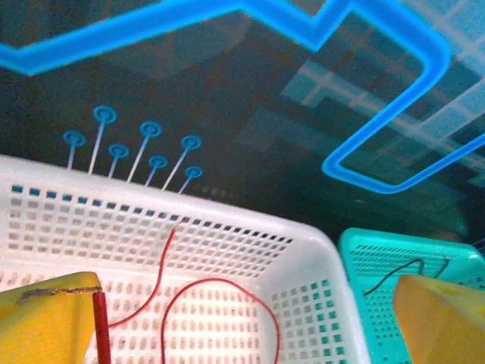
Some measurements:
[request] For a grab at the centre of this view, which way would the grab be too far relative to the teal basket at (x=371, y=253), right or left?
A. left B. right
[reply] A
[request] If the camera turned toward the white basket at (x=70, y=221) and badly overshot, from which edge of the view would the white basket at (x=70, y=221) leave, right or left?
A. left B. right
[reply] B
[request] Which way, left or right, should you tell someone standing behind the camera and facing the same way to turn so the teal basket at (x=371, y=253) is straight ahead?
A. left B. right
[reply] B
